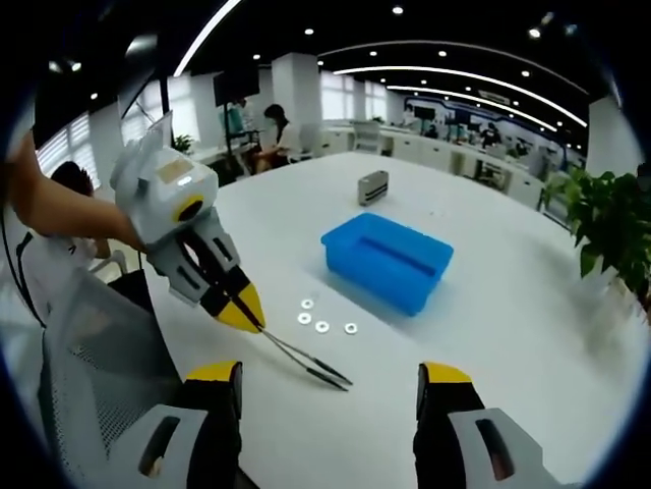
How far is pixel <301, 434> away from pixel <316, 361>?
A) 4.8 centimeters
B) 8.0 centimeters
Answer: B) 8.0 centimeters
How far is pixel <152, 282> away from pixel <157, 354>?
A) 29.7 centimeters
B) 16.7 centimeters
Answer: B) 16.7 centimeters
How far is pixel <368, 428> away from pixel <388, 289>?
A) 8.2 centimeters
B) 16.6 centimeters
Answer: B) 16.6 centimeters
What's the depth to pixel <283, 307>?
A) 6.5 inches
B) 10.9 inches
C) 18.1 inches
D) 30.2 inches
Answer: B) 10.9 inches
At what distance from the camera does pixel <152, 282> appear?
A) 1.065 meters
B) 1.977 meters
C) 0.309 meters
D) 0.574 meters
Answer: C) 0.309 meters
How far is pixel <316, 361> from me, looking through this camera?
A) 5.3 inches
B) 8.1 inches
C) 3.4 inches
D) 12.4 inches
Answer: B) 8.1 inches
